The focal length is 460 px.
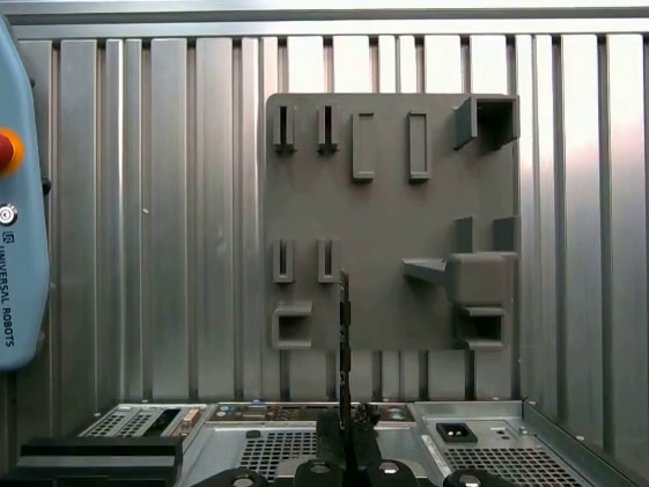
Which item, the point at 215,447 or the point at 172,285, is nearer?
the point at 215,447

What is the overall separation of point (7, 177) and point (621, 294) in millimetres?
511

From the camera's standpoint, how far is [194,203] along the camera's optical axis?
0.390 meters

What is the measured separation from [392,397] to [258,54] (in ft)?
1.037

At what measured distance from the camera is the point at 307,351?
39.0 cm

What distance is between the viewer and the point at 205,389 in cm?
38.9

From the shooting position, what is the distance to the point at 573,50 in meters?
0.397

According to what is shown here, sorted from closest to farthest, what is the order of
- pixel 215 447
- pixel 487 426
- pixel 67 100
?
1. pixel 215 447
2. pixel 487 426
3. pixel 67 100

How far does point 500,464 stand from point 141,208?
0.335 metres

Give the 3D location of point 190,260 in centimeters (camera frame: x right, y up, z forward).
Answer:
(-11.5, -1.5, 39.0)

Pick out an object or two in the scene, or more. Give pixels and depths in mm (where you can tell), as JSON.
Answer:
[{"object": "ram", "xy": [345, 332]}, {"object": "holder plate", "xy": [385, 215], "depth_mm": 386}]

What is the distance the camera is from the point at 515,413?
0.381m

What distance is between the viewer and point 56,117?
390 millimetres

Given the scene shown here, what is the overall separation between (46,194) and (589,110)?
18.35 inches

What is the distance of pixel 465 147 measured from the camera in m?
0.388

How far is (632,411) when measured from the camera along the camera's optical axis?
1.287 ft

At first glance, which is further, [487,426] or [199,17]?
[199,17]

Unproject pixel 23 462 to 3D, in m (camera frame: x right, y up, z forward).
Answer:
(-0.167, -0.121, 0.248)
